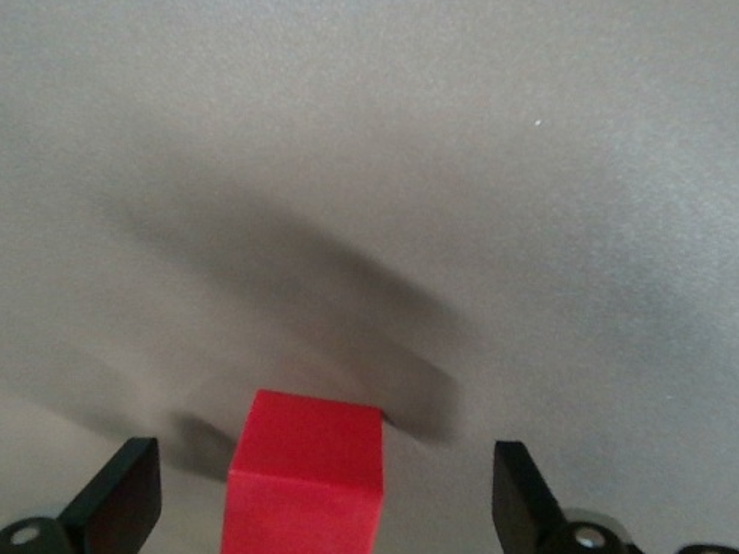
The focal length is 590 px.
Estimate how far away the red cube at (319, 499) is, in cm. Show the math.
Actual span ≈ 3.2 cm
Edges: (228, 487), (380, 508)
Span in pixels = √((380 - 228)² + (508 - 487)²) = 153 px
Distance from the camera = focal length · actual span / span in pixels = 590 · 3.2 / 153 = 12.3 cm
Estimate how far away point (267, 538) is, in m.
0.124
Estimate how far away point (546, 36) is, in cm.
12.4
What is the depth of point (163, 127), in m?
0.131
